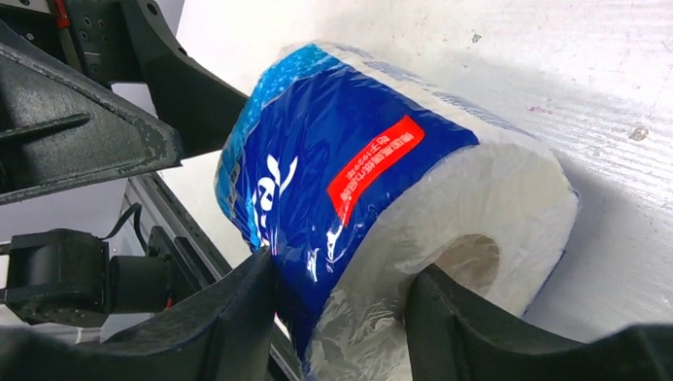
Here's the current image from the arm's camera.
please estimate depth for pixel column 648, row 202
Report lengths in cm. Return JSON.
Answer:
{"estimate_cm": 14.6}
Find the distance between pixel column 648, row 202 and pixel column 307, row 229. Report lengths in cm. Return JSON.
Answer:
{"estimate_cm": 12.3}
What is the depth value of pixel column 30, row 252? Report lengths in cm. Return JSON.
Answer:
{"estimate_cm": 38.9}
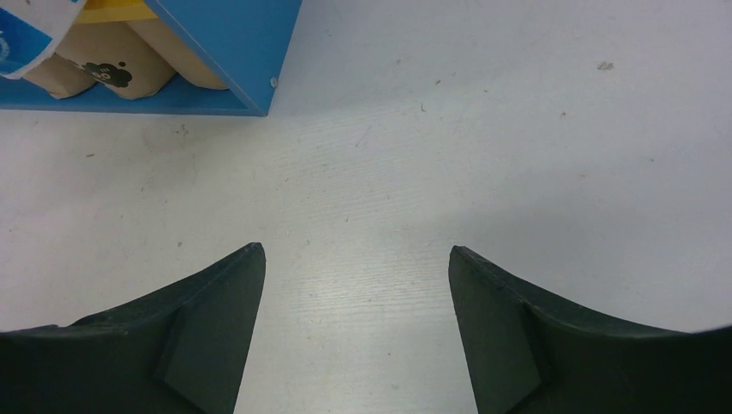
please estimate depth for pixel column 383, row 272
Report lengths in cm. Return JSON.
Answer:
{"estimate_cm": 29.0}
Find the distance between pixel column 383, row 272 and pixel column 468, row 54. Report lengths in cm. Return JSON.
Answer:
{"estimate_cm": 20.6}
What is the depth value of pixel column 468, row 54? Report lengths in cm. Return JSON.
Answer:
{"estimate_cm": 33.2}
